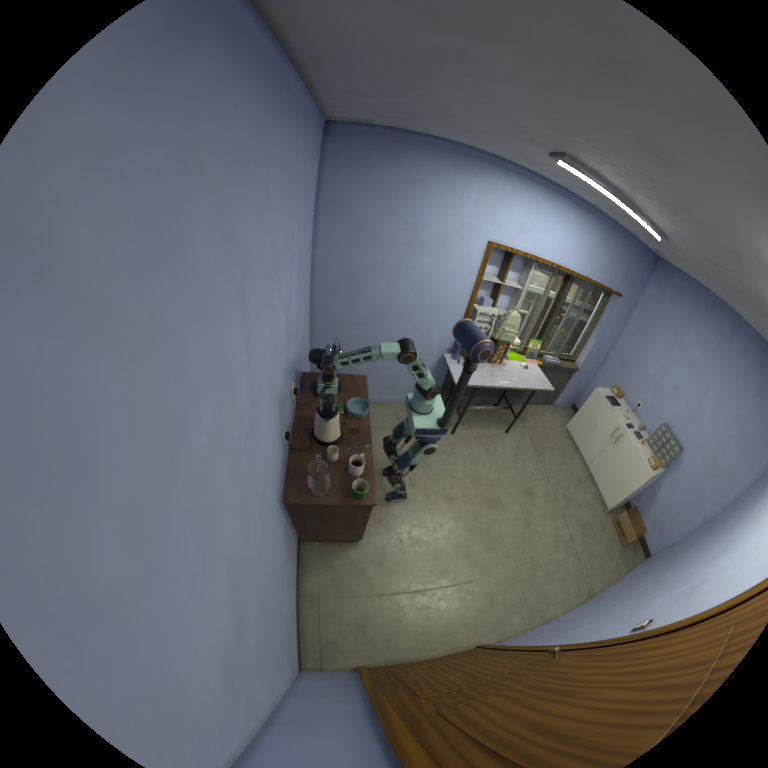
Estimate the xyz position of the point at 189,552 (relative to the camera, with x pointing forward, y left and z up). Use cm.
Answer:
(34.0, 35.5, -30.7)

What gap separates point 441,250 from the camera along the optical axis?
1926 mm

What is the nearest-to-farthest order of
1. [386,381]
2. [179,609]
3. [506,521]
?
[179,609]
[506,521]
[386,381]

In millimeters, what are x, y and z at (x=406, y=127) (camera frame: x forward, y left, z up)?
(1221, -147, 1681)

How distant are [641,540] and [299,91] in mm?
4724

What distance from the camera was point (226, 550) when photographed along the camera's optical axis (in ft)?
1.66

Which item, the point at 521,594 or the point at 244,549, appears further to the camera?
the point at 521,594

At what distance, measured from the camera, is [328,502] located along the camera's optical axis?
125.0 cm

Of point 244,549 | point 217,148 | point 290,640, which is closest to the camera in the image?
point 217,148

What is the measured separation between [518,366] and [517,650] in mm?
2568

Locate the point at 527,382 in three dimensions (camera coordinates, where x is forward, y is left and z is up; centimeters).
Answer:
(248.3, -144.3, 1.5)

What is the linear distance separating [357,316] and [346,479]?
55.59 inches

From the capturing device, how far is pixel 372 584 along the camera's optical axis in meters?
1.61

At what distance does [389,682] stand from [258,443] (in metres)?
1.40

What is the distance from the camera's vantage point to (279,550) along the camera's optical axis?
3.597 feet

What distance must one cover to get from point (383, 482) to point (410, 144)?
2676mm

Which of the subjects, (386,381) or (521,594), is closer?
(521,594)

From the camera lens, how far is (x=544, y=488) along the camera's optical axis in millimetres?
2411

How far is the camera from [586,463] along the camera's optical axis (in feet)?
8.74

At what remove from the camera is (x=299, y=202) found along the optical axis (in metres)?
1.12

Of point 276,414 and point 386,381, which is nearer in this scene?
point 276,414

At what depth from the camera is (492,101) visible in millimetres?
541

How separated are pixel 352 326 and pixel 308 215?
1.07 meters
